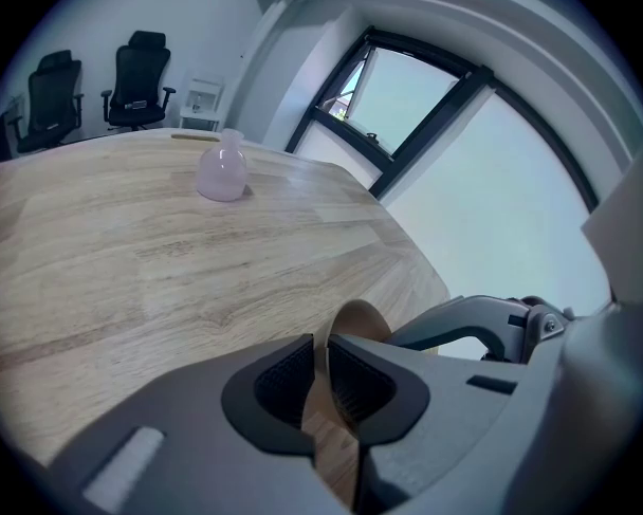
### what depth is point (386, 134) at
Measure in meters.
1.047 meters

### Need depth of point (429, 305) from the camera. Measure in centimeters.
37.2 centimeters

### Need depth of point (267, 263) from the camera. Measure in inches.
7.4 inches

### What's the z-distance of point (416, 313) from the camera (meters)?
0.307 meters

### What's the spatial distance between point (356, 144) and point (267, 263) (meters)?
1.158 meters

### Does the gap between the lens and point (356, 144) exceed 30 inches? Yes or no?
Yes

